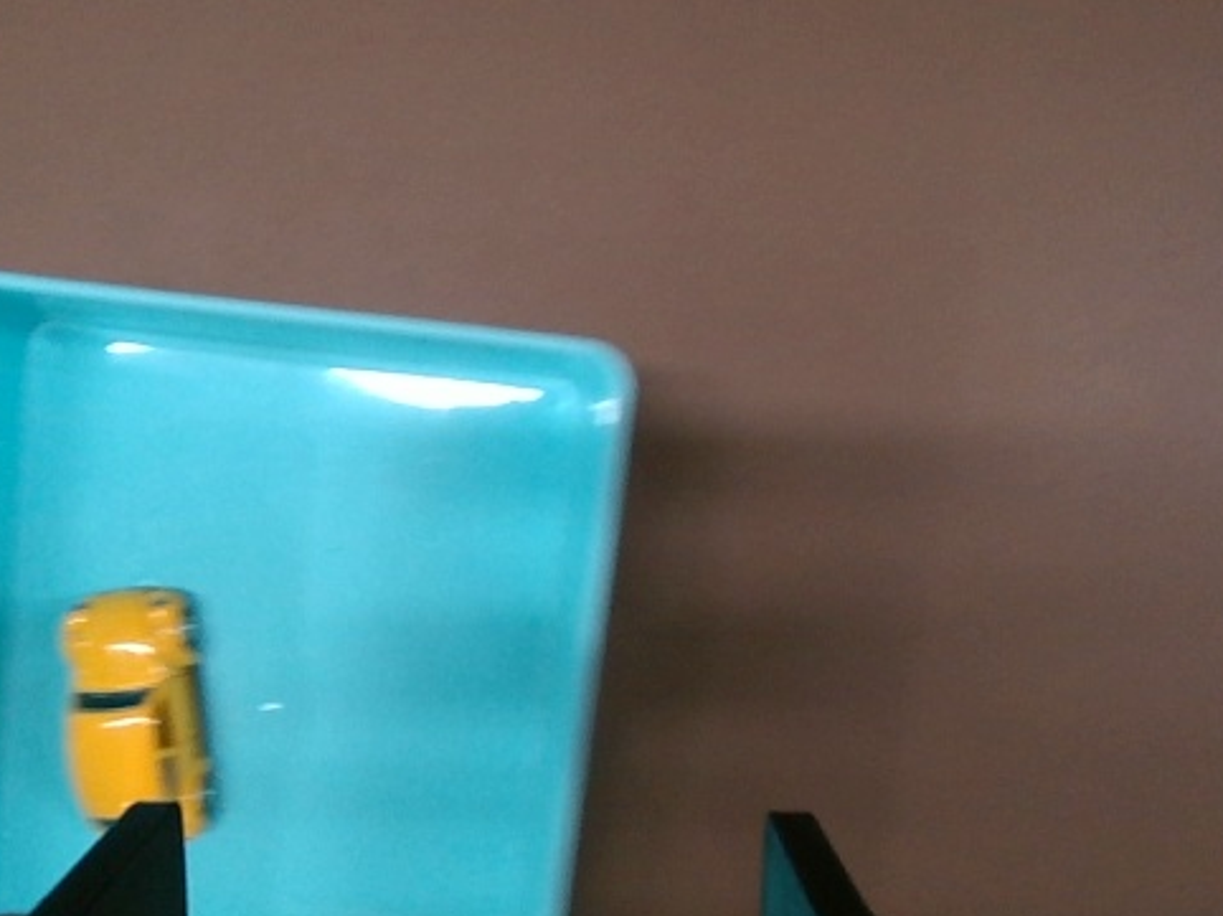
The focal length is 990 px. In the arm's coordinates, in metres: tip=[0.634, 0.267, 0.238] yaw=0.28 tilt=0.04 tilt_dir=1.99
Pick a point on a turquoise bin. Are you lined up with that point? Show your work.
Turquoise bin: at (381, 498)
Spot straight below the gripper: (517, 616)
Error right in the picture ≈ -0.054 m
Error up in the picture ≈ 0.050 m
Picture right, in the arm's axes = (cos(yaw), sin(yaw)) = (cos(0.28), sin(0.28)) = (0.961, 0.276)
Picture up, in the arm's axes = (-sin(yaw), cos(yaw)) = (-0.276, 0.961)
Move = error right × picture right + error up × picture up = -0.054 × (0.961, 0.276) + 0.050 × (-0.276, 0.961) = (-0.066, 0.033) m
Target = tip + move = (0.634, 0.267) + (-0.066, 0.033) = (0.568, 0.300) m
Distance to move = √((-0.066)² + 0.033²) = 0.074 m
Lined up (within 0.02 m)? 0.074 ≥ 0.02, so no
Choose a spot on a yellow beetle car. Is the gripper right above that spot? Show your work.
Yellow beetle car: at (138, 749)
Spot straight below the gripper: (517, 616)
Error right in the picture ≈ -0.145 m
Error up in the picture ≈ -0.042 m
Picture right, in the arm's axes = (cos(yaw), sin(yaw)) = (cos(0.28), sin(0.28)) = (0.961, 0.276)
Picture up, in the arm's axes = (-sin(yaw), cos(yaw)) = (-0.276, 0.961)
Move = error right × picture right + error up × picture up = -0.145 × (0.961, 0.276) + (-0.042) × (-0.276, 0.961) = (-0.128, -0.080) m
Target = tip + move = (0.634, 0.267) + (-0.128, -0.080) = (0.506, 0.187) m
Distance to move = √((-0.128)² + (-0.080)²) = 0.151 m
Lined up (within 0.02 m)? 0.151 ≥ 0.02, so no
